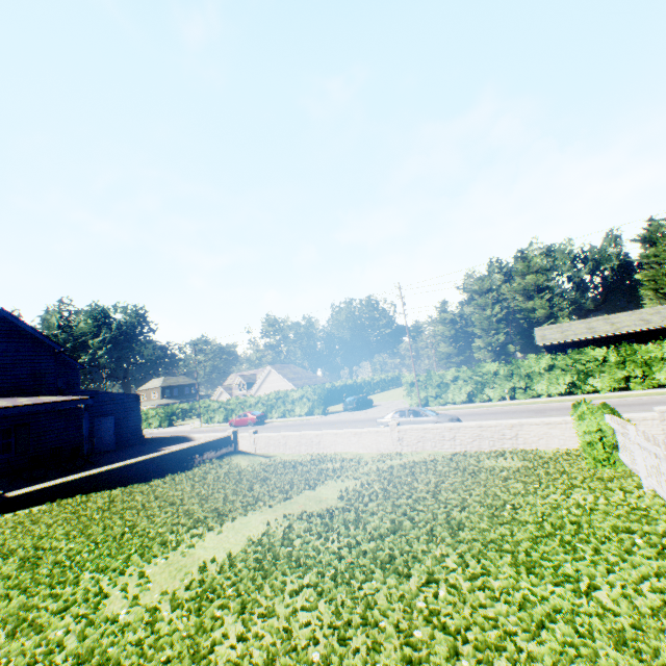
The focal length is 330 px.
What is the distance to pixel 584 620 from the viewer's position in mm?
3533

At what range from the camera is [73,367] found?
30234mm

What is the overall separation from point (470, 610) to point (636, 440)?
5.68m

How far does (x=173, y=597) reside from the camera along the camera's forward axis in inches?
184

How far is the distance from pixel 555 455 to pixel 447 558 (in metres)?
9.22

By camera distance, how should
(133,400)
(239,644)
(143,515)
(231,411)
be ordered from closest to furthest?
(239,644)
(143,515)
(133,400)
(231,411)

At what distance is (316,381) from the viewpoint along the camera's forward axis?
191 ft

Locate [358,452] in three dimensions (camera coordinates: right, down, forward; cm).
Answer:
(135, 629, 1758)

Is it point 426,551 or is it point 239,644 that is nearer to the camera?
point 239,644

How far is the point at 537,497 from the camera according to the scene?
722cm

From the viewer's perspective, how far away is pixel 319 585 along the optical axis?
4578mm

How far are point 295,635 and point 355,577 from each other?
121 centimetres

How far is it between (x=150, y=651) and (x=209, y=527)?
329cm

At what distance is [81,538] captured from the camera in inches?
297

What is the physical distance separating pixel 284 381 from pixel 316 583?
50.3m

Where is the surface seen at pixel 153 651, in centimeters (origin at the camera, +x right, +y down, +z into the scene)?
(-198, 352, 367)

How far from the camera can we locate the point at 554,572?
437 cm

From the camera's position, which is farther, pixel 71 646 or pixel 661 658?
pixel 71 646

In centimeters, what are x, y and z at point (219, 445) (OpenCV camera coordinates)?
(-624, 619, 1825)

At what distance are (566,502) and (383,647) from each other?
5.50 metres

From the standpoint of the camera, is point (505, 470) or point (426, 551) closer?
point (426, 551)

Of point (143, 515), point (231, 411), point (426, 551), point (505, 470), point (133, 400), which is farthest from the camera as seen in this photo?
point (231, 411)

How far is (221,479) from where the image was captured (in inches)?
523
